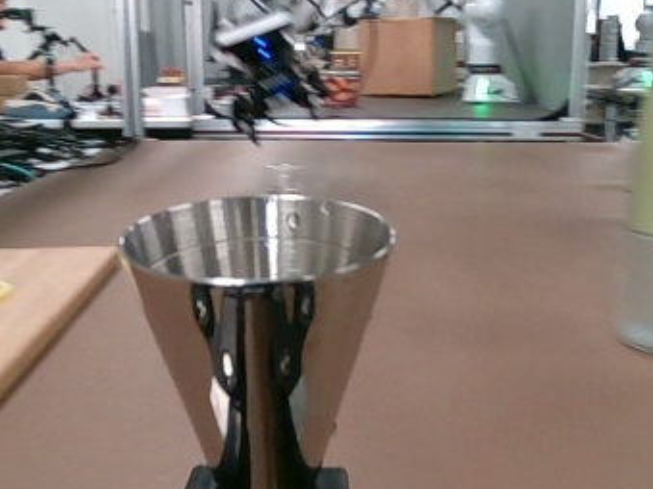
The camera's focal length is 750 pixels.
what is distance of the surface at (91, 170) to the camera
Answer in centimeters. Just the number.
133.0
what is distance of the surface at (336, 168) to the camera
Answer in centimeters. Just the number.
135.7
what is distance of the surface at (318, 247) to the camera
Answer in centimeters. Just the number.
15.0
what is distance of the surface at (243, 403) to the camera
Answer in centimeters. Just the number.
11.8
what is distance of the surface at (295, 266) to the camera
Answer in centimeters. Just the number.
15.2
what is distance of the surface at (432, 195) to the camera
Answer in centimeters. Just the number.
110.3
